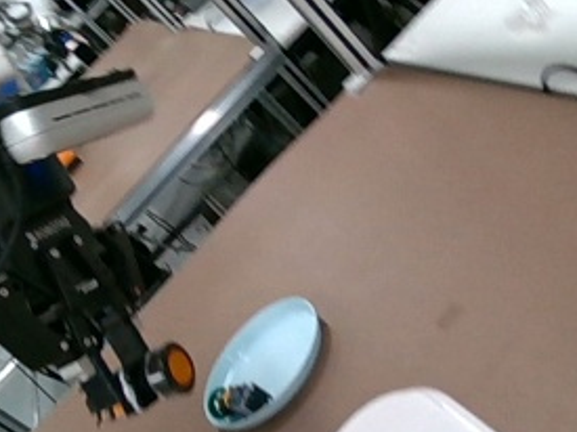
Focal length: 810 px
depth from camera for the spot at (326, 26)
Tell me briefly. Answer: Along the camera's viewing axis, the spot at (326, 26) is 138.9cm out.
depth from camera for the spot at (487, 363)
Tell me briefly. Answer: Along the camera's viewing axis, the spot at (487, 363) is 73.1cm out.
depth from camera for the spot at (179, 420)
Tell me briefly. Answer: Along the camera's viewing axis, the spot at (179, 420) is 107.0cm out.
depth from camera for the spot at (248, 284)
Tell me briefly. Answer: Along the camera's viewing axis, the spot at (248, 284) is 120.5cm out.
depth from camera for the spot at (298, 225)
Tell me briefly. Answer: Along the camera's viewing axis, the spot at (298, 225) is 121.7cm out.
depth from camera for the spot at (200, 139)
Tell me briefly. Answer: Along the camera's viewing axis, the spot at (200, 139) is 201.8cm out.
